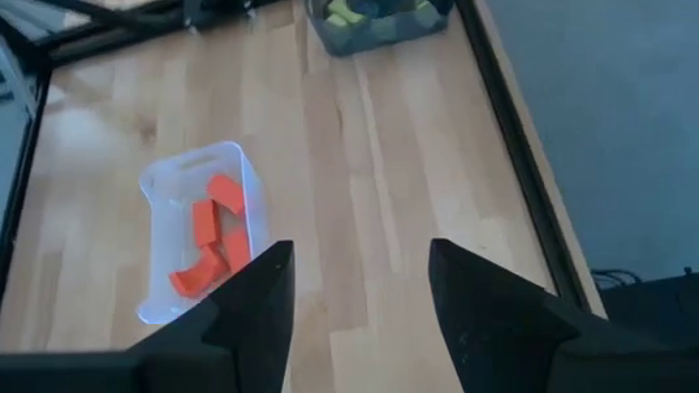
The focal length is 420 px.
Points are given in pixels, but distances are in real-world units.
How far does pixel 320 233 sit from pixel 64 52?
2.031 feet

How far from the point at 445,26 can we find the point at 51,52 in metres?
0.704

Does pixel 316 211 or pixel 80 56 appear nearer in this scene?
pixel 316 211

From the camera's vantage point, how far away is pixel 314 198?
538 mm

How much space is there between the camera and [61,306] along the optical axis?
1.790ft

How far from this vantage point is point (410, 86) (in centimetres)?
57.7

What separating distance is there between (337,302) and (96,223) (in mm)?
380

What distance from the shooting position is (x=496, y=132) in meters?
0.527

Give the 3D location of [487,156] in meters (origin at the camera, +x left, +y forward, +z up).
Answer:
(-0.165, 0.516, 0.048)

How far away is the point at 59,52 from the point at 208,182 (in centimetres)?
47.0

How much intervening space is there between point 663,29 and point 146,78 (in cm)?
162.0

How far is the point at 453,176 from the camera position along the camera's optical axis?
51.5cm

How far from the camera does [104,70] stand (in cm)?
71.3

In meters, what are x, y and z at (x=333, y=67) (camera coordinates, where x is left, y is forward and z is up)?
(0.024, 0.616, 0.190)

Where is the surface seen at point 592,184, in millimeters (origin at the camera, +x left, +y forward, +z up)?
(-719, 1282, 37)

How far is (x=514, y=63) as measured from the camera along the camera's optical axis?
1.481m

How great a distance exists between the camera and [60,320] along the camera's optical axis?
538 mm

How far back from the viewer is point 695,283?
2.401 feet

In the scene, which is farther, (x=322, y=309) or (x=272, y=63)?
(x=272, y=63)

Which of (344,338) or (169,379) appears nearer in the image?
(169,379)

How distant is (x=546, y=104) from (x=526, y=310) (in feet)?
4.924

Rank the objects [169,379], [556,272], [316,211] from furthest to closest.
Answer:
[316,211]
[556,272]
[169,379]

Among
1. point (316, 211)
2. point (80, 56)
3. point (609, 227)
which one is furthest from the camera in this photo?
point (609, 227)
